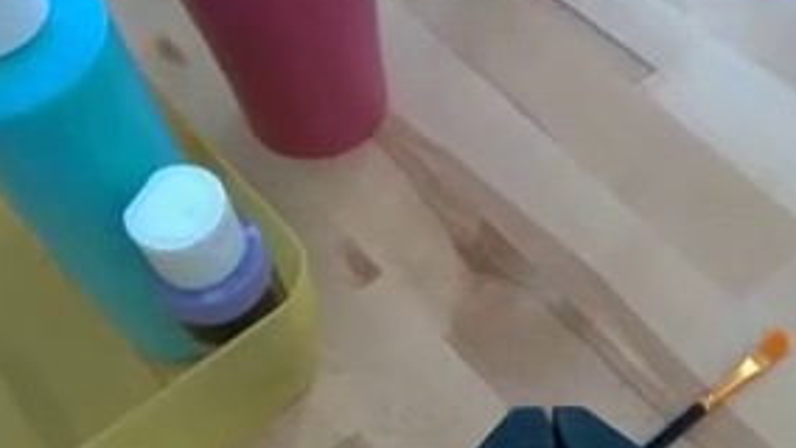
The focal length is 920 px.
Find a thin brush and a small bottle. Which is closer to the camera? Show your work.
Thin brush: at (774, 348), depth ~ 31.6 cm
Small bottle: at (200, 247), depth ~ 23.0 cm
Compare the depths: 23.0 < 31.6
Closer: small bottle
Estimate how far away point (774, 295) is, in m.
0.326
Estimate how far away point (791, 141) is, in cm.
35.8
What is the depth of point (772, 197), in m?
0.346
